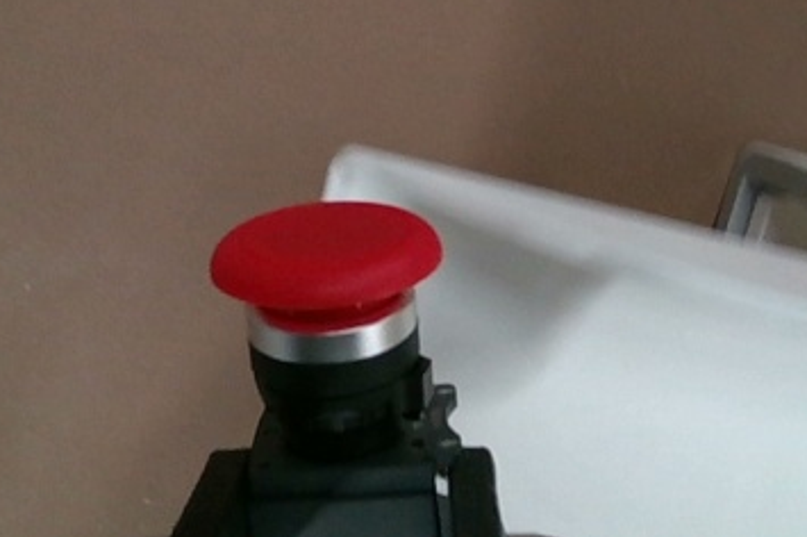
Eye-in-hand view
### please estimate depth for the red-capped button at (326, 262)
137 millimeters

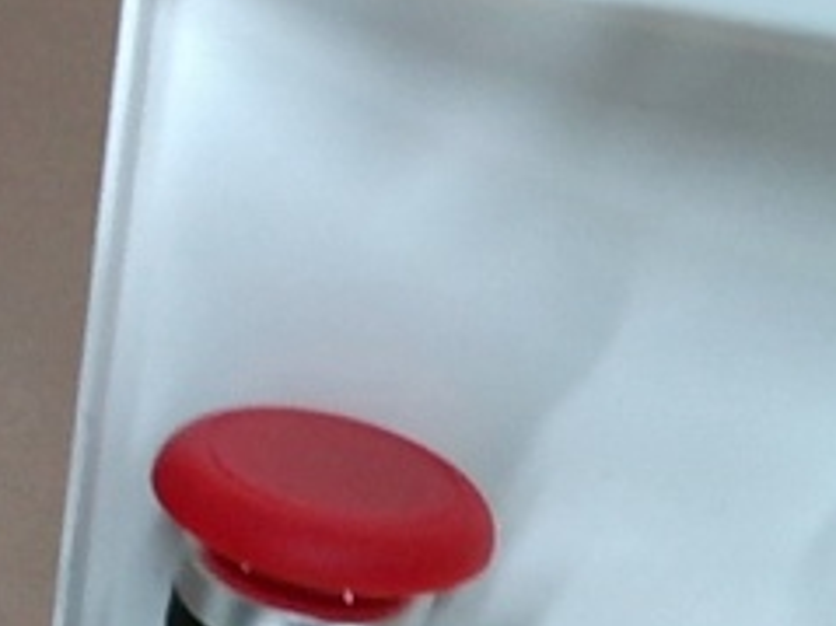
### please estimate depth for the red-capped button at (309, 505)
214 millimeters

